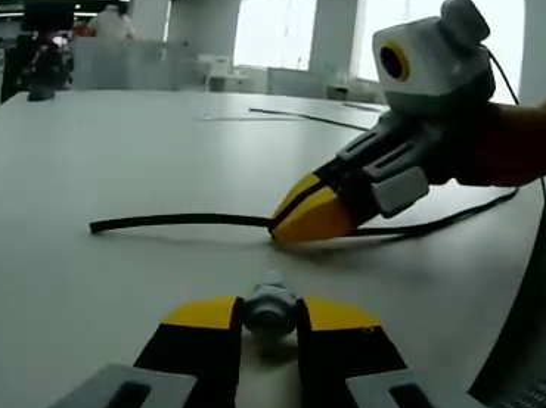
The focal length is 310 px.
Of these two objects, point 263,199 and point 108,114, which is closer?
point 263,199

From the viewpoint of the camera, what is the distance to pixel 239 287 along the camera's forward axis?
0.164 meters

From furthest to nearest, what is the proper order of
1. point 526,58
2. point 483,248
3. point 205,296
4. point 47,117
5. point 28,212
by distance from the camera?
point 526,58
point 47,117
point 483,248
point 28,212
point 205,296

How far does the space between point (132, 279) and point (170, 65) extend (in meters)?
1.193

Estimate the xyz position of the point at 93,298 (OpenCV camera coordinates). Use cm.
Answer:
(-8.8, 5.0, 13.3)

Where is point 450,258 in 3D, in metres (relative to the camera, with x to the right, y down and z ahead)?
(0.136, 0.046, 0.211)

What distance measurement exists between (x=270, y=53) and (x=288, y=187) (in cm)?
433.3

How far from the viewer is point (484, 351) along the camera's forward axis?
12.4 cm

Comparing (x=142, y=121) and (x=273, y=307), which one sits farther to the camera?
(x=142, y=121)

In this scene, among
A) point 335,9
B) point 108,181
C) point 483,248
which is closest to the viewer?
point 483,248

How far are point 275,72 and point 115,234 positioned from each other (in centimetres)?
226.9

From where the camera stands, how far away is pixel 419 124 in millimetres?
189

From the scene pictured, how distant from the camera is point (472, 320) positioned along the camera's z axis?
0.146 m

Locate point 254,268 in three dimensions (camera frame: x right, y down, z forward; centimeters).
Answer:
(-1.1, 3.9, 18.3)

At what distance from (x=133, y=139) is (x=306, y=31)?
12.301ft

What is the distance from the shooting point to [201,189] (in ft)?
0.919

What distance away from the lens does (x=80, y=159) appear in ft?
0.979

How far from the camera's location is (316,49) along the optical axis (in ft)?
11.126

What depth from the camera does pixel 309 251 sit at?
0.683 ft

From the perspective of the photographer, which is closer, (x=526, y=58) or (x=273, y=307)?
(x=273, y=307)

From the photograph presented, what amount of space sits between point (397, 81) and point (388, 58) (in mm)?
17

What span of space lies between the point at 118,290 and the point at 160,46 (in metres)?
1.220

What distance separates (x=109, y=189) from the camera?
0.248 meters
